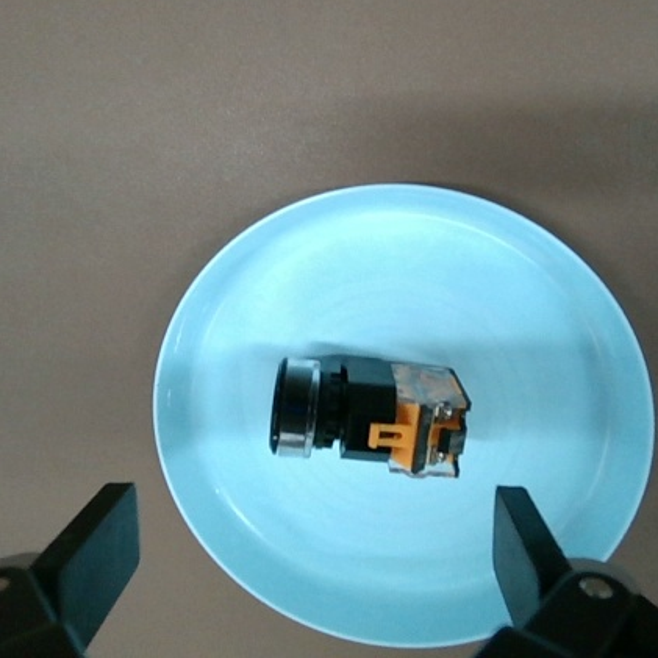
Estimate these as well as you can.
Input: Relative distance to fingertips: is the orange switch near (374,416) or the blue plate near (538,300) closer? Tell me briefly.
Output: Should be the orange switch.
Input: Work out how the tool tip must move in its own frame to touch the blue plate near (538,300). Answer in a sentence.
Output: Go 3.0 inches to the right, 2.1 inches up and 2.3 inches forward.
